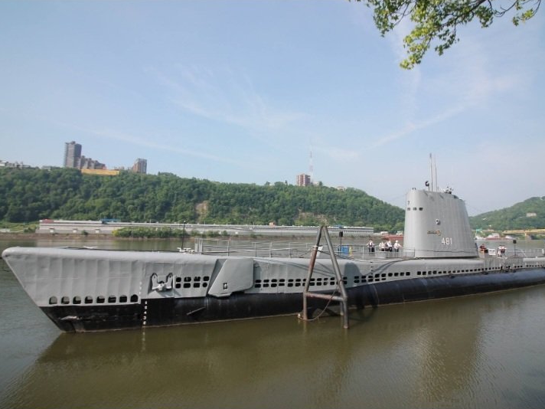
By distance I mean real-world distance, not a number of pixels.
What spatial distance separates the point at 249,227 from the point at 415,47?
226 feet

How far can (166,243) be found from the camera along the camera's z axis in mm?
53995

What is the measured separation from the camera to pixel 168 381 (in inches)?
329

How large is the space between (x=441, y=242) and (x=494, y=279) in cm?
498

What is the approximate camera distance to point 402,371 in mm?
9402

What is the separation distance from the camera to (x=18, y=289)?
18047mm

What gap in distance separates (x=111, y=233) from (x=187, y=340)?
183 feet

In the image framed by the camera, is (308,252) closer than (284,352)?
No

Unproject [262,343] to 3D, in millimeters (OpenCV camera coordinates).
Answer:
(-333, 4582, 11126)

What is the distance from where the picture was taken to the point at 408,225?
20.1m

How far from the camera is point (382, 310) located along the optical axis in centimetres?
1593

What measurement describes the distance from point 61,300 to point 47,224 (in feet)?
193

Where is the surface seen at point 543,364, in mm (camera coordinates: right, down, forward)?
(8327, 4915, 10178)

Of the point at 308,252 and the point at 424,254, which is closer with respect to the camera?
the point at 308,252

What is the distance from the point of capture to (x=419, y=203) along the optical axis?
19.7m

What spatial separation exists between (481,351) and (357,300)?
532cm

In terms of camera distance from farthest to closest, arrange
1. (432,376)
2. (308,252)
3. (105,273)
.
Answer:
(308,252), (105,273), (432,376)

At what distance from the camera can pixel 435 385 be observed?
28.4ft

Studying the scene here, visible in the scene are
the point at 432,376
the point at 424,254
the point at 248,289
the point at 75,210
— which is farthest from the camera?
the point at 75,210

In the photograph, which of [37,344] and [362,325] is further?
[362,325]

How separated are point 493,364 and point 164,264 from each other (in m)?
11.0

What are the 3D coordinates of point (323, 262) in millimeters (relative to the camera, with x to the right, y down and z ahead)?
(2348, 2665, 15468)

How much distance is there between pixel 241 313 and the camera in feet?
43.4
